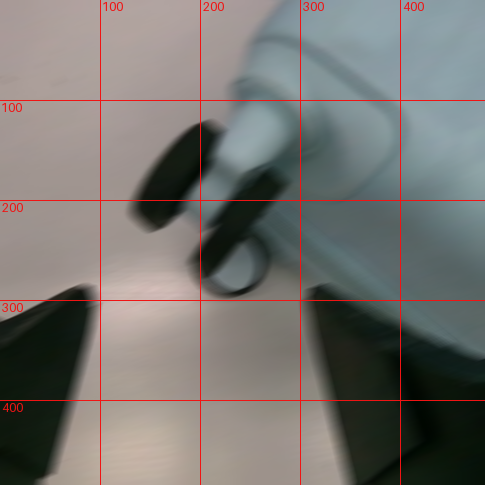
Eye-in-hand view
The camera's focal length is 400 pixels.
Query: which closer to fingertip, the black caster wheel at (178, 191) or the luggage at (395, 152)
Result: black caster wheel
